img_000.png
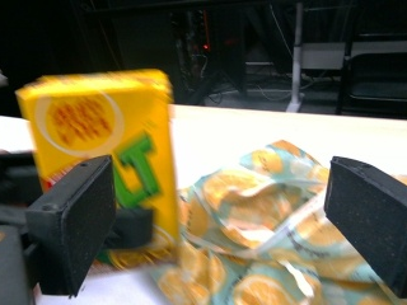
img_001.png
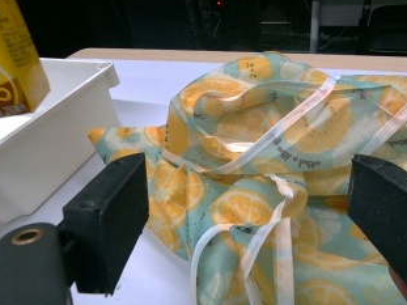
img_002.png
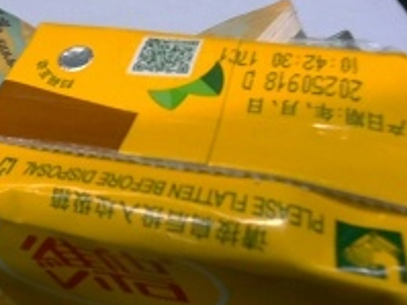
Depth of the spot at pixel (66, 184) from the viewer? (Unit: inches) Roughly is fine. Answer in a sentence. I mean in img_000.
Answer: The spot at pixel (66, 184) appears at a camera distance of 3 in.
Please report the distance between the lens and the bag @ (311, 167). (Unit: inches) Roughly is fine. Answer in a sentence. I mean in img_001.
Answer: The image puts the bag @ (311, 167) at a depth of 7 in.
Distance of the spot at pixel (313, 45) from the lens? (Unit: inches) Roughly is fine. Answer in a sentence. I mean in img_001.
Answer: The spot at pixel (313, 45) is at a depth of 63 in.
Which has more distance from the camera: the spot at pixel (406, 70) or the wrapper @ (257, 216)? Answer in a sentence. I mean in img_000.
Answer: Given the wrapper @ (257, 216) and the spot at pixel (406, 70), the farther one from the lens is the spot at pixel (406, 70).
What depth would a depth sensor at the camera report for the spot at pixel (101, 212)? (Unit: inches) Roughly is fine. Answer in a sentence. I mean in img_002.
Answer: From where the picture was taken, the spot at pixel (101, 212) is about 2 in away.
